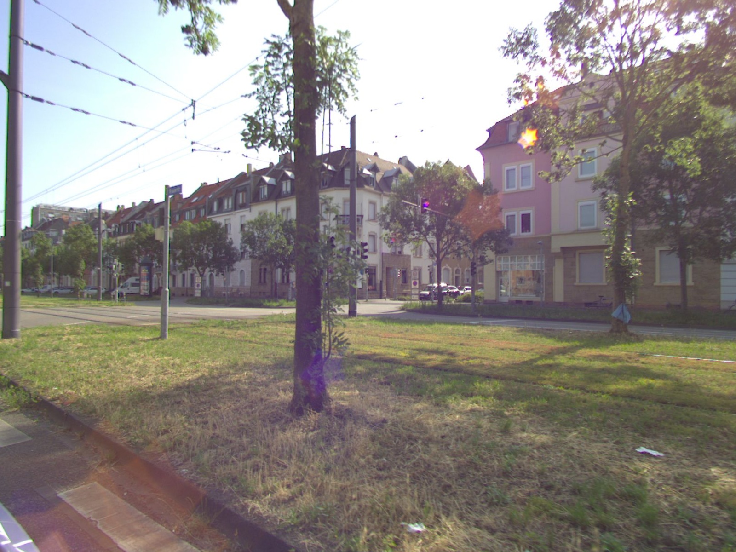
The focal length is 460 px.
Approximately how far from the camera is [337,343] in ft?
36.1

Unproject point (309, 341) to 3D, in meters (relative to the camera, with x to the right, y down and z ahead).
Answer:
(-1.48, 1.60, 11.54)

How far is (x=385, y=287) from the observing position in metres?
53.1

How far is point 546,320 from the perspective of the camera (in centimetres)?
2415

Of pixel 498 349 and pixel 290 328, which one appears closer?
pixel 498 349

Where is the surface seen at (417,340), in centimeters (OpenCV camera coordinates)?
(126, 158, 1171)

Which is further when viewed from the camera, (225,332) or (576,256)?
(576,256)

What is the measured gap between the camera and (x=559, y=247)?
32.8 m

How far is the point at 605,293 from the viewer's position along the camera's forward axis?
103 feet

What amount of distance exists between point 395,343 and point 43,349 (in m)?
7.63

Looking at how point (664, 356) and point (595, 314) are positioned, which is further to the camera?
point (595, 314)

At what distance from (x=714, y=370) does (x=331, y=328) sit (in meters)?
10.5

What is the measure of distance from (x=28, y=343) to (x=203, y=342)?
4.20 meters

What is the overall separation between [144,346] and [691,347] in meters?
12.2

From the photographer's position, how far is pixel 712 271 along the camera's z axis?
92.2 ft

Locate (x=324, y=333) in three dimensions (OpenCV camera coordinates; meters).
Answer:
(-1.31, 1.66, 13.59)

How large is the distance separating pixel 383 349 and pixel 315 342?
2.06 m

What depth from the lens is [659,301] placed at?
2981cm

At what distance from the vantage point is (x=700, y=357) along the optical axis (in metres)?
9.01

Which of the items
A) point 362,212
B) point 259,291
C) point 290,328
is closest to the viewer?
point 290,328

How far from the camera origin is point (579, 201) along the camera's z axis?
1259 inches

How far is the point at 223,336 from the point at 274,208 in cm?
4451

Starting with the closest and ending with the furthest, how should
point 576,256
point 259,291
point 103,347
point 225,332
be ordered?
point 103,347, point 225,332, point 576,256, point 259,291
